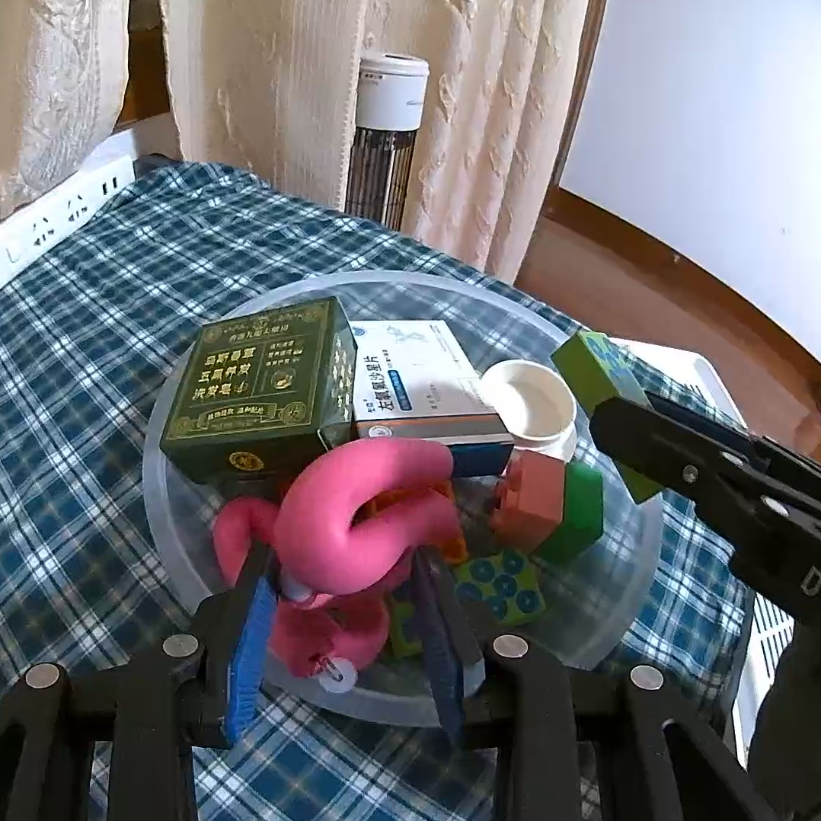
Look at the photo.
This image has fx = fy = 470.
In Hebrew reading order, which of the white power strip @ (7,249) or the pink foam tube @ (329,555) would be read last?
the white power strip

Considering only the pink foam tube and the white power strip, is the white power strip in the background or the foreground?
the background

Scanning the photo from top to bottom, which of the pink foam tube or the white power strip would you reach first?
the white power strip

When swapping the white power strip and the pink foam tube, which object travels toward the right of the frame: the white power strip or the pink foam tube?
the white power strip

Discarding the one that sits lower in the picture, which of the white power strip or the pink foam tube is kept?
the white power strip

